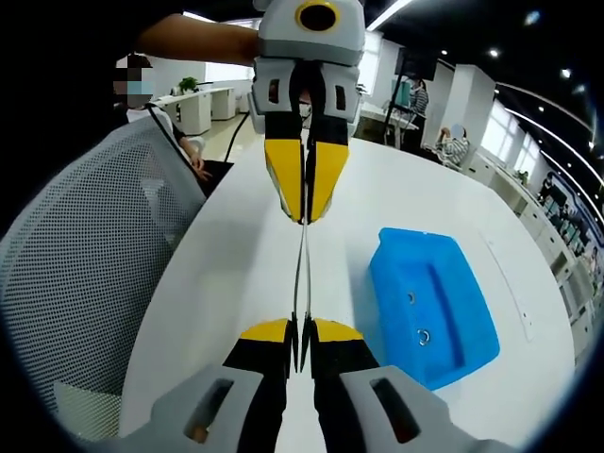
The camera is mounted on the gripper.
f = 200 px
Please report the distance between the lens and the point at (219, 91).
About 107.7 inches from the camera.

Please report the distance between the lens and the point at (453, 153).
About 59.1 inches from the camera.

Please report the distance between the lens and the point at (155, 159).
About 7.8 inches from the camera.

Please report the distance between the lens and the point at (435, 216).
About 13.6 inches from the camera.

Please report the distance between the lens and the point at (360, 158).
About 19.8 inches from the camera.

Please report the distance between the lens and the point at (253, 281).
About 7.7 inches from the camera.

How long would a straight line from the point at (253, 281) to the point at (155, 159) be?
About 8.1 inches, straight-line.

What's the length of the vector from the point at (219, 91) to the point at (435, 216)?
My estimate is 153.8 inches.

